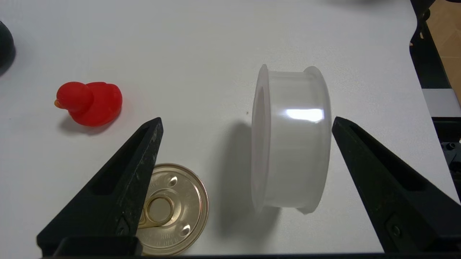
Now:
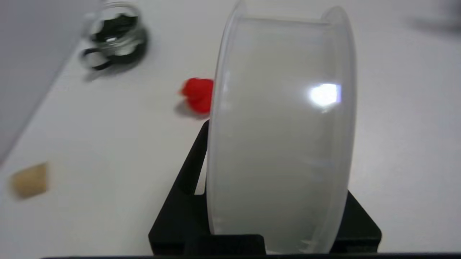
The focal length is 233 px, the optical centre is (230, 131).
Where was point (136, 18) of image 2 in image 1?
out of view
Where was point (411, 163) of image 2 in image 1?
hidden
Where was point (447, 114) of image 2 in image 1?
[368, 87]
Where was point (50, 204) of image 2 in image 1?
out of view
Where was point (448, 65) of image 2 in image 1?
[360, 37]
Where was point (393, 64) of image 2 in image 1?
[311, 41]
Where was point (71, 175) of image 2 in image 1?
out of view
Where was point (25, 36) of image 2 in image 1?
out of view
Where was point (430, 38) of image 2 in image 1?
[340, 13]
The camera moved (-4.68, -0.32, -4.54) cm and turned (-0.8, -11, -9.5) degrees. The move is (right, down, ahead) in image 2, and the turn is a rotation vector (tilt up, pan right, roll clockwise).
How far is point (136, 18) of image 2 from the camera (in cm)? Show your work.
In image 1: out of view, so can't triangulate
Depth by eye: about 32.5 cm
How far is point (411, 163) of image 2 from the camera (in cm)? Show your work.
In image 1: hidden, so can't triangulate
Depth by eye: about 24.9 cm
